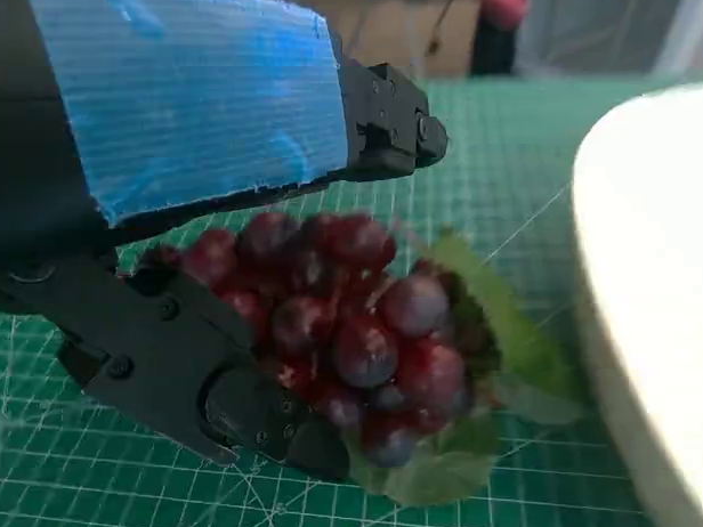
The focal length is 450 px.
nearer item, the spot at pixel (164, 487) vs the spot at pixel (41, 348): The spot at pixel (164, 487)
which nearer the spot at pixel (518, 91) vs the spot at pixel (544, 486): The spot at pixel (544, 486)
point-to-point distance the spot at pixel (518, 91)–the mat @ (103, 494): 35.3 cm
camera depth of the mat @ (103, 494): 15.4 cm
